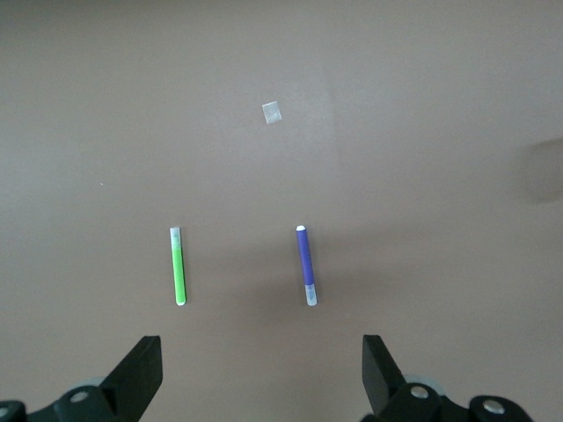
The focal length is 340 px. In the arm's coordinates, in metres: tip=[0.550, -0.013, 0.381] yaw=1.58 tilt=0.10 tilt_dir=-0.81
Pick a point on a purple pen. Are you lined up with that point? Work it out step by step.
Purple pen: pixel (302, 232)
Spot straight below the gripper: (295, 215)
Gap right in the image ≈ 0.010 m
Gap up in the image ≈ -0.026 m
Image right, in the arm's axes = (cos(yaw), sin(yaw)) = (cos(1.58), sin(1.58)) = (-0.009, 1.000)
Image up, in the arm's axes = (-sin(yaw), cos(yaw)) = (-1.000, -0.009)
Move = gap right * image right + gap up * image up = 0.010 * (-0.009, 1.000) + (-0.026) * (-1.000, -0.009) = (0.026, 0.010) m
New position = tip + move = (0.550, -0.013) + (0.026, 0.010) = (0.576, -0.003) m
Length of the move = sqrt(0.026^2 + 0.010^2) = 0.028 m
Lined up (within 0.02 m)? 0.028 >= 0.02, so no
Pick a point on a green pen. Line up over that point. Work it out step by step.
Green pen: pixel (174, 230)
Spot straight below the gripper: (295, 215)
Gap right in the image ≈ -0.198 m
Gap up in the image ≈ -0.022 m
Image right, in the arm's axes = (cos(yaw), sin(yaw)) = (cos(1.58), sin(1.58)) = (-0.009, 1.000)
Image up, in the arm's axes = (-sin(yaw), cos(yaw)) = (-1.000, -0.009)
Move = gap right * image right + gap up * image up = -0.198 * (-0.009, 1.000) + (-0.022) * (-1.000, -0.009) = (0.024, -0.198) m
New position = tip + move = (0.550, -0.013) + (0.024, -0.198) = (0.574, -0.211) m
Length of the move = sqrt(0.024^2 + (-0.198)^2) = 0.199 m
Lined up already (within 0.02 m)? 0.199 >= 0.02, so no
